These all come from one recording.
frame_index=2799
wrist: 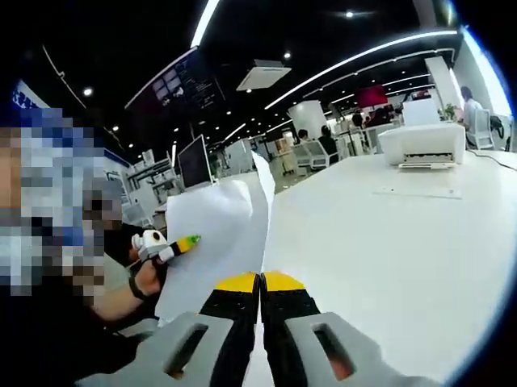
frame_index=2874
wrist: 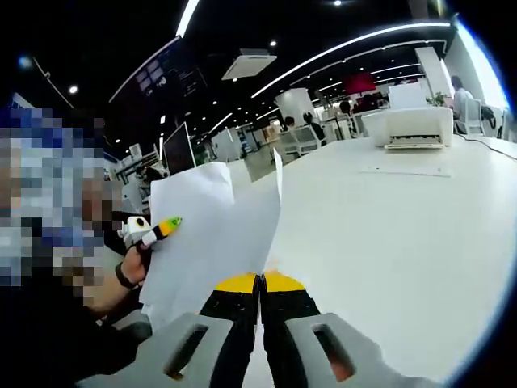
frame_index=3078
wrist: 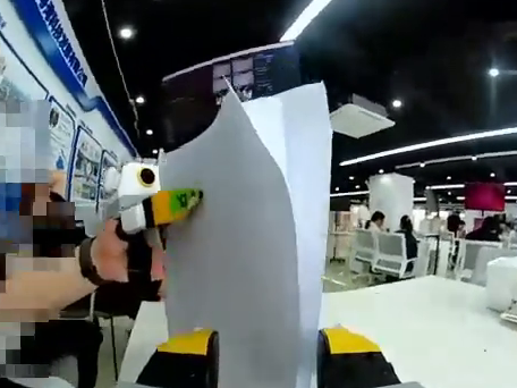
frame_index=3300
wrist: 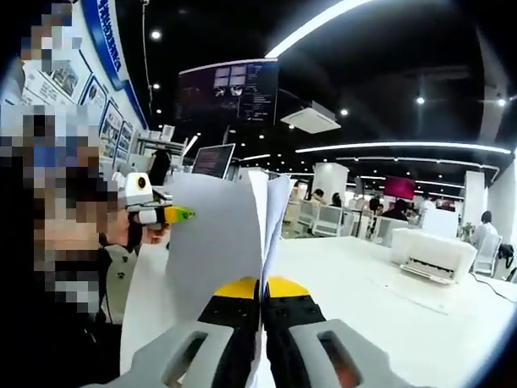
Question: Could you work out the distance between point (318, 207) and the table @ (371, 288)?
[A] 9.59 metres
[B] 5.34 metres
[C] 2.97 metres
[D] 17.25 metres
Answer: [C]

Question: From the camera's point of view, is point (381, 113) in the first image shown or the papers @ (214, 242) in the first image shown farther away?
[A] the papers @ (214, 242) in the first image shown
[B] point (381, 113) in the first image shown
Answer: [B]

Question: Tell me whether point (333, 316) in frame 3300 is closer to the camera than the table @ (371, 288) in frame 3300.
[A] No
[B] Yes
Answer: [B]

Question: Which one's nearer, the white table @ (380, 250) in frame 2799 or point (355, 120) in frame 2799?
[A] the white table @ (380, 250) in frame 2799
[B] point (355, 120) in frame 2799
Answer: [A]

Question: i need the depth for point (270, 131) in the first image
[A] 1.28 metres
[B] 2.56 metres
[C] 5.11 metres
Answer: [C]

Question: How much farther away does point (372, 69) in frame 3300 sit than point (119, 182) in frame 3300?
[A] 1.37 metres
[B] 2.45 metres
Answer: [A]

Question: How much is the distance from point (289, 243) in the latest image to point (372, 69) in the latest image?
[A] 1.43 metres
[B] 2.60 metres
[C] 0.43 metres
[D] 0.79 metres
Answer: [B]

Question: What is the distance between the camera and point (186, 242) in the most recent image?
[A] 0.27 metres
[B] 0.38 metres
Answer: [A]

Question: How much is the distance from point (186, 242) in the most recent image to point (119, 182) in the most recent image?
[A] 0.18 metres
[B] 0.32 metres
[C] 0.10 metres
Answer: [A]

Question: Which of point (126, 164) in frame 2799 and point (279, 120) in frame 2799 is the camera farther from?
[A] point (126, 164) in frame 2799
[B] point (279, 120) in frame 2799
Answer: [B]

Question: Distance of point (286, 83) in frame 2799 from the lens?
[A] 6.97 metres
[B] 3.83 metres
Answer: [B]

